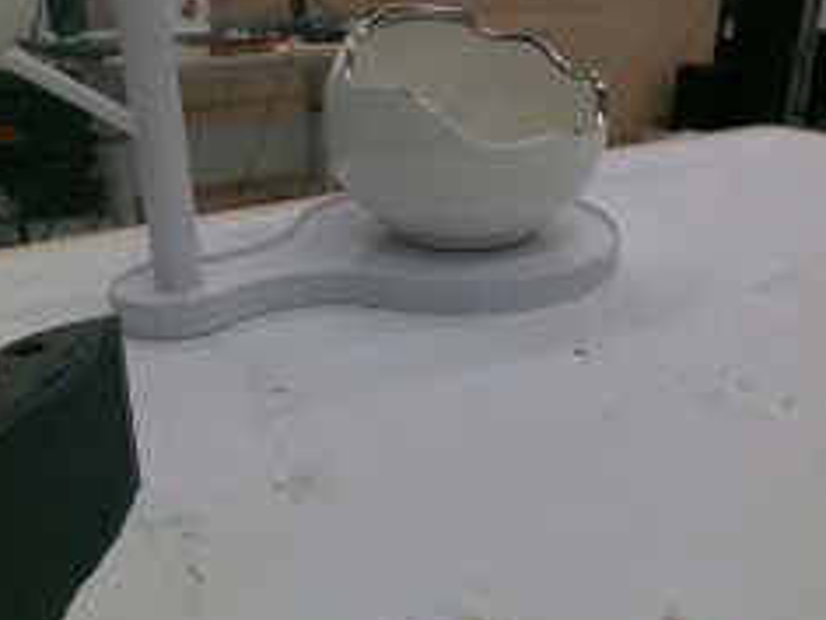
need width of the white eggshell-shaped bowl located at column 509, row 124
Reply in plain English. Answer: The white eggshell-shaped bowl located at column 509, row 124 has a width of 128 millimetres.
